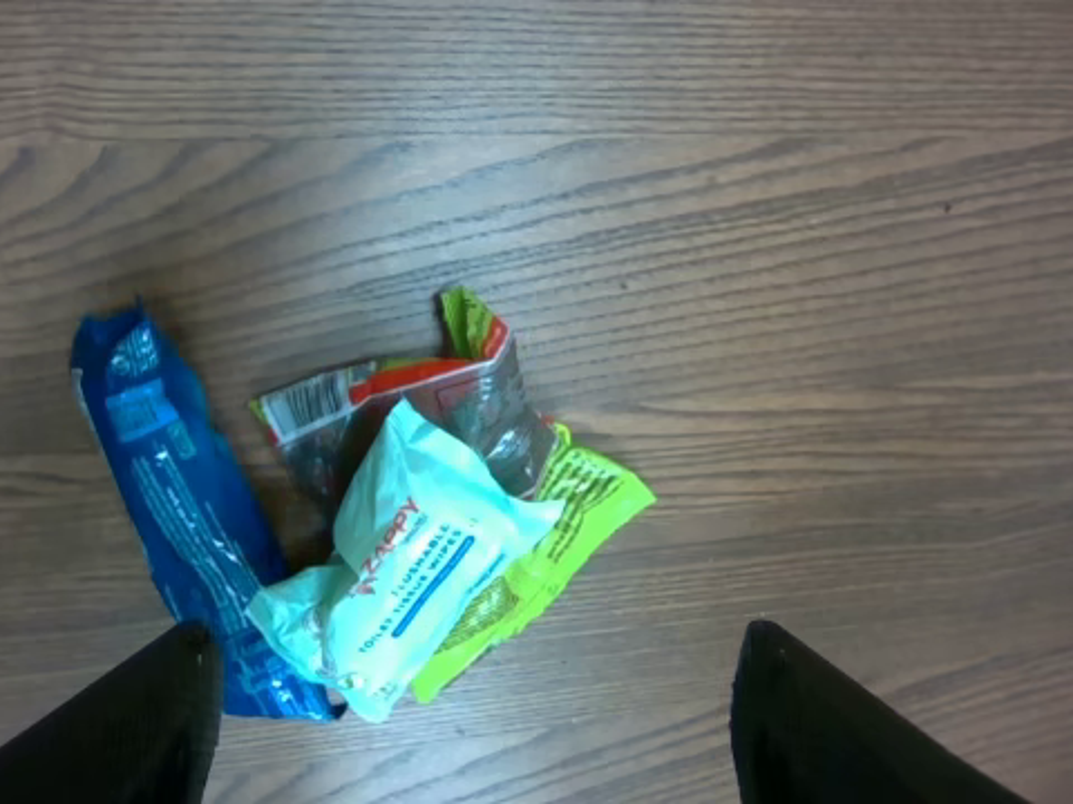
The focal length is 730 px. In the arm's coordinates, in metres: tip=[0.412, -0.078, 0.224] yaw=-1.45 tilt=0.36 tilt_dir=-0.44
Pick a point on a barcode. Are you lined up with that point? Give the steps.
Barcode: pixel (309, 403)
Spot straight below the gripper: (373, 429)
Offset right in the picture ≈ -0.023 m
Offset up in the picture ≈ 0.002 m
Picture right, in the arm's axes = (cos(yaw), sin(yaw)) = (cos(-1.45), sin(-1.45)) = (0.121, -0.993)
Picture up, in the arm's axes = (-sin(yaw), cos(yaw)) = (0.993, 0.121)
Move = offset right × picture right + offset up × picture up = -0.023 × (0.121, -0.993) + 0.002 × (0.993, 0.121) = (-0.001, 0.023) m
Target = tip + move = (0.412, -0.078) + (-0.001, 0.023) = (0.411, -0.055) m
Distance to move = √((-0.001)² + 0.023²) = 0.023 m
Lined up (within 0.02 m)? 0.023 ≥ 0.02, so no
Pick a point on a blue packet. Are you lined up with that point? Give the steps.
Blue packet: pixel (193, 510)
Spot straight below the gripper: (373, 429)
Offset right in the picture ≈ -0.067 m
Offset up in the picture ≈ -0.036 m
Picture right, in the arm's axes = (cos(yaw), sin(yaw)) = (cos(-1.45), sin(-1.45)) = (0.121, -0.993)
Picture up, in the arm's axes = (-sin(yaw), cos(yaw)) = (0.993, 0.121)
Move = offset right × picture right + offset up × picture up = -0.067 × (0.121, -0.993) + (-0.036) × (0.993, 0.121) = (-0.044, 0.062) m
Target = tip + move = (0.412, -0.078) + (-0.044, 0.062) = (0.368, -0.016) m
Distance to move = √((-0.044)² + 0.062²) = 0.076 m
Lined up (within 0.02 m)? 0.076 ≥ 0.02, so no
